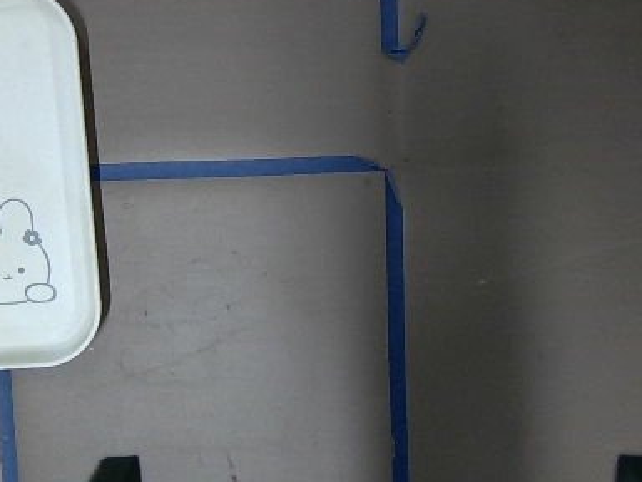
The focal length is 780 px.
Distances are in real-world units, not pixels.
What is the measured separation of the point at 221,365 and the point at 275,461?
0.069 metres

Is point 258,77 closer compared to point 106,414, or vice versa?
point 258,77

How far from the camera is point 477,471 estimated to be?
1.606ft

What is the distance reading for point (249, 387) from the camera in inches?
18.90

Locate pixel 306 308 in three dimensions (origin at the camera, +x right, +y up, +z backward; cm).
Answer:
(-0.9, -4.1, -47.2)

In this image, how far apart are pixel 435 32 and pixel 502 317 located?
0.574 feet

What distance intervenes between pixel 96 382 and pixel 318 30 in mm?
250

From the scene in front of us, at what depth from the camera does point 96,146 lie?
0.455 meters

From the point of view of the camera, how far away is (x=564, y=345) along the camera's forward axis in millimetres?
476

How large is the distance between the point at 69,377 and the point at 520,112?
1.032ft

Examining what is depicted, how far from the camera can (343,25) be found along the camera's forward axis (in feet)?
1.455

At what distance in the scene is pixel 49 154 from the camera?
45.5 cm

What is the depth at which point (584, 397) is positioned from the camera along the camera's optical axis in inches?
18.96

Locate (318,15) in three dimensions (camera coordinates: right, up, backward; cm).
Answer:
(-0.2, 13.0, -44.3)

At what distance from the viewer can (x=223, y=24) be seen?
1.454ft

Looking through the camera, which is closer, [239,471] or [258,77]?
[258,77]

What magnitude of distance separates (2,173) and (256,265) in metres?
0.159

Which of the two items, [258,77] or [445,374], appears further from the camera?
[445,374]

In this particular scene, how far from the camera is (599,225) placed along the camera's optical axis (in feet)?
1.521

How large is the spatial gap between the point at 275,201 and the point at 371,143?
6.7 cm

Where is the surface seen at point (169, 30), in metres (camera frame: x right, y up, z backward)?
(-0.088, 0.122, -0.444)
